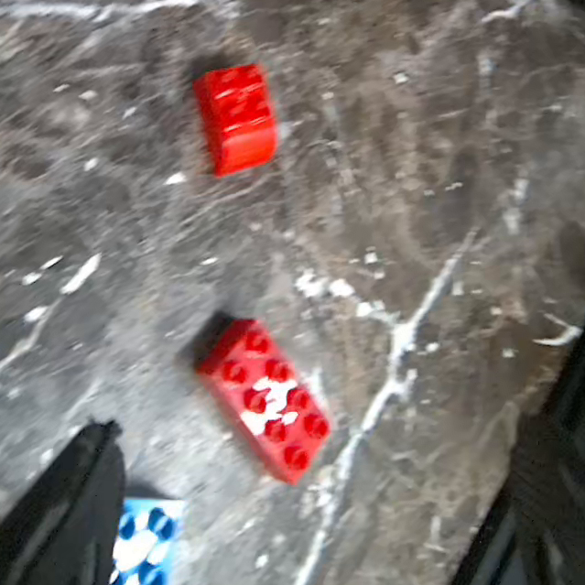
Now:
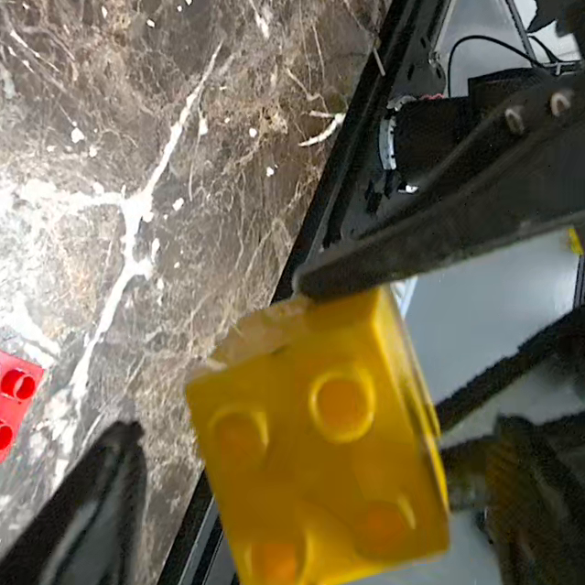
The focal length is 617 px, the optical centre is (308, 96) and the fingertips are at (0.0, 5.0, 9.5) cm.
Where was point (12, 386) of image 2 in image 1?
[311, 424]
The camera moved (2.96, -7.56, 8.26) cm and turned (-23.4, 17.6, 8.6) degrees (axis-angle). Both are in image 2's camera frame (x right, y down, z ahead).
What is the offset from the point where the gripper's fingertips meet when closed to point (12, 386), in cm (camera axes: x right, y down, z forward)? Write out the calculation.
Match in image 1: (311, 424)
Lens distortion: small
With the camera's turn undone = (311, 424) rotated by (23.4, -17.6, -8.6) degrees = (153, 161)
Parallax in y = 161 - 386 = -225 px
Pixels from centre = 161 - 96 = 65 px
Depth = (focal length × move down - pixels from centre × move ahead) / parallax = (617 × (-7.56) - 65 × 8.26) / (-225) = (-4664.52 - 536.9) / (-225) = -5201.42 / (-225) = 23.1 cm
Right of the camera ≈ -11.1 cm
Down from the camera ≈ 10.2 cm
Offset = (right, down, depth) - fingertips = (-11.1, 10.2, 23.1) - (0.0, 5.0, 9.5) = (-11.1, 5.2, 13.6) cm
Between the fingers? no
